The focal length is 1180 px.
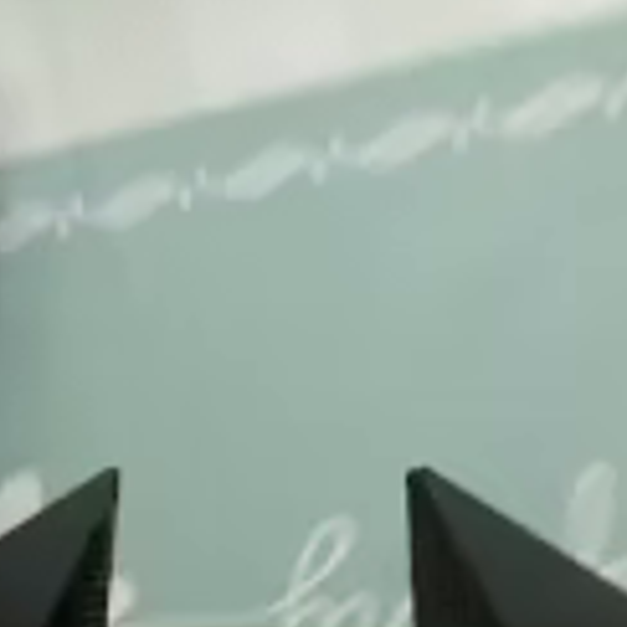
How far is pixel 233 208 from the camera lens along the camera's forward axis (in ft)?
1.003

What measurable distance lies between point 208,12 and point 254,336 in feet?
0.278

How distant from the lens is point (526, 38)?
283mm

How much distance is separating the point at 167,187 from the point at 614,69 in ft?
0.379

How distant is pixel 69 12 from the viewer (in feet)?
1.000

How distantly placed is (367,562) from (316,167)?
10.6 cm

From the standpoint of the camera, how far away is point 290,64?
29.5 centimetres

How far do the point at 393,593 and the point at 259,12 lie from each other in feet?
0.512

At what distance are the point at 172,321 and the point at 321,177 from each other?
0.186 ft

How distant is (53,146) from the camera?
313 millimetres

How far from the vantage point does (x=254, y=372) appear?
12.34 inches

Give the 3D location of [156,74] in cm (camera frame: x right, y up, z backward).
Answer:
(-4.1, 6.2, -30.3)

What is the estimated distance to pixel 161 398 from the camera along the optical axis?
32.1 centimetres

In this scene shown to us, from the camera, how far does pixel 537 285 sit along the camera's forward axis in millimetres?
293

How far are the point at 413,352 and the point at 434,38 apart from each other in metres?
0.079

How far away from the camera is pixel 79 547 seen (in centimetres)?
16.2

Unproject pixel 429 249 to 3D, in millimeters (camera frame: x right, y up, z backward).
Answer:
(29, 16, -297)

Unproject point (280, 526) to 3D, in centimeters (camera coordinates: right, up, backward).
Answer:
(-0.9, -5.8, -32.1)
